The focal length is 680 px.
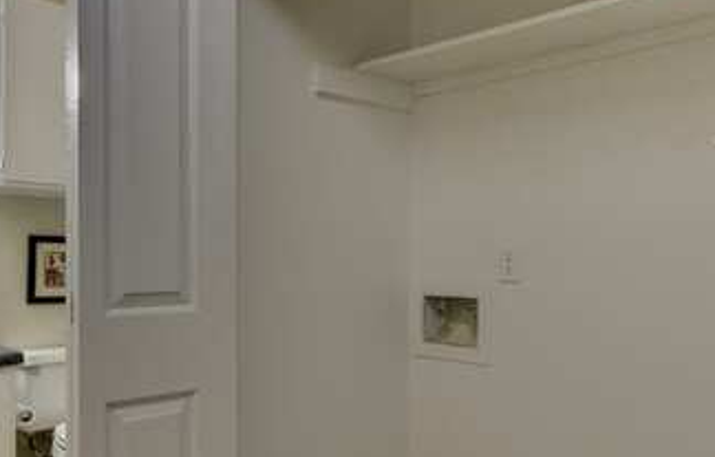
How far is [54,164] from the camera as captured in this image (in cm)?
313

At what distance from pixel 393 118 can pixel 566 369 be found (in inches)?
42.3

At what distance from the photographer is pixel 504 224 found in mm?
2288

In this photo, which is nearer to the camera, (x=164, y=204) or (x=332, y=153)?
(x=164, y=204)

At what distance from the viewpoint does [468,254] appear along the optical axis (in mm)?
2387

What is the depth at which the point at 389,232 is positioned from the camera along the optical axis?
2505 millimetres

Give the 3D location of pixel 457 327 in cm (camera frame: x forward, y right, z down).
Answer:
(251, 38, 37)

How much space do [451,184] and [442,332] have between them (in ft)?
1.82

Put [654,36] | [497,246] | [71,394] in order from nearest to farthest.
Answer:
1. [71,394]
2. [654,36]
3. [497,246]

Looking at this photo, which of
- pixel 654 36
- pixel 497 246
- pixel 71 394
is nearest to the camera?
pixel 71 394

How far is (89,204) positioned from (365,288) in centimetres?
108

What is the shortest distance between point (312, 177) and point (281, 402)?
73cm

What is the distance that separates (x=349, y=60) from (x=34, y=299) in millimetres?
2101

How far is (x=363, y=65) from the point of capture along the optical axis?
235cm

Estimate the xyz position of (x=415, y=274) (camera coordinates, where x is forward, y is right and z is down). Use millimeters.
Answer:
(2567, 225, 174)

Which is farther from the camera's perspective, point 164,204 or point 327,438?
point 327,438

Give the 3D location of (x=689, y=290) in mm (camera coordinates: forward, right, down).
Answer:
(1837, 913, 169)

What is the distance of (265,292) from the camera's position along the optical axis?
216cm

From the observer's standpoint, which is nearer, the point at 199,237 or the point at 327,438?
the point at 199,237

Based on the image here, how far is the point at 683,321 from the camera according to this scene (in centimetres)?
185

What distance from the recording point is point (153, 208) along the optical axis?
1.72 metres

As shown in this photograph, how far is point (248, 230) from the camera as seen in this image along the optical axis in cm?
211

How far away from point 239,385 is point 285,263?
40cm
